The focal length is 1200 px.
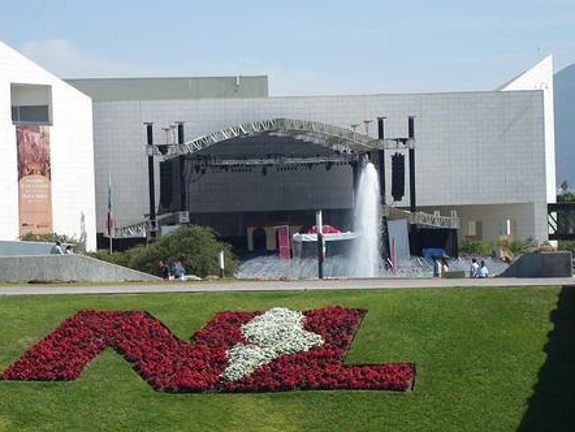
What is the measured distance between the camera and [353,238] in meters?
74.8

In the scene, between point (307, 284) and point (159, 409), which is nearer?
point (159, 409)

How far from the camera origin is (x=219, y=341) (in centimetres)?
3048

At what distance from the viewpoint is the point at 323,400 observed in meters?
26.6

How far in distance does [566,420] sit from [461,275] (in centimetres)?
2747

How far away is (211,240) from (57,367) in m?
31.6

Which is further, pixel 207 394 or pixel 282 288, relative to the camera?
pixel 282 288

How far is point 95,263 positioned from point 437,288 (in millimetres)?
17236

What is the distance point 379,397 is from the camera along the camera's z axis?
86.7 feet

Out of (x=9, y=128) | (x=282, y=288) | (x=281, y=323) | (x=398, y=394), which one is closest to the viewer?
(x=398, y=394)

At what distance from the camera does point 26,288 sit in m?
40.1

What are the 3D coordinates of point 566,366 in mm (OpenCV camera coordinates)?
(6277, 3383, 27331)

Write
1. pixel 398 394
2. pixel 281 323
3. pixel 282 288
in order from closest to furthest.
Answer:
1. pixel 398 394
2. pixel 281 323
3. pixel 282 288

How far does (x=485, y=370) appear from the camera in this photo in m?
27.4

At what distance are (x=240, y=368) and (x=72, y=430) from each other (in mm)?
4456

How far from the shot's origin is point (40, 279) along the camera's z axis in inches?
1783

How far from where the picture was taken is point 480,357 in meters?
28.2

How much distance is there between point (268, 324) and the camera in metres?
31.3

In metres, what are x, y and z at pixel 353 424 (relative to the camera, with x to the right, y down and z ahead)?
(1.37, 4.37, 25.24)

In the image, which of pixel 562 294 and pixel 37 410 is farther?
pixel 562 294

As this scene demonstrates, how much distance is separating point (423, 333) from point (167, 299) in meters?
8.50

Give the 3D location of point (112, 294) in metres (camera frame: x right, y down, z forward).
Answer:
(-5.28, 2.38, 36.18)

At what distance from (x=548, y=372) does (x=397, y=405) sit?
3.64m
